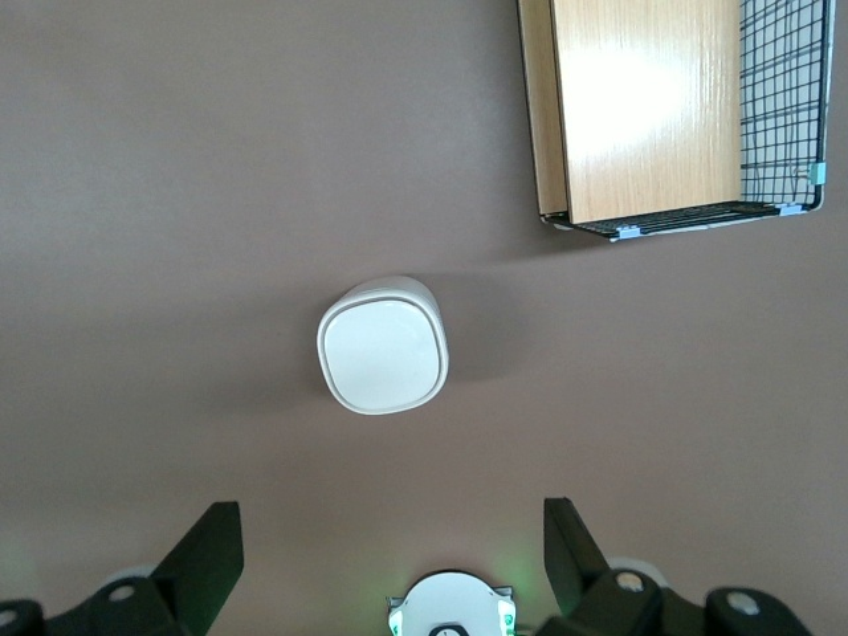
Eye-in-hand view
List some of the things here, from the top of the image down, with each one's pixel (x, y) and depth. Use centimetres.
- wooden board: [535, 21], 55.6 cm
- black wire basket: [786, 45], 40.2 cm
- wooden board: [649, 89], 44.8 cm
- white plastic container: [382, 347], 53.1 cm

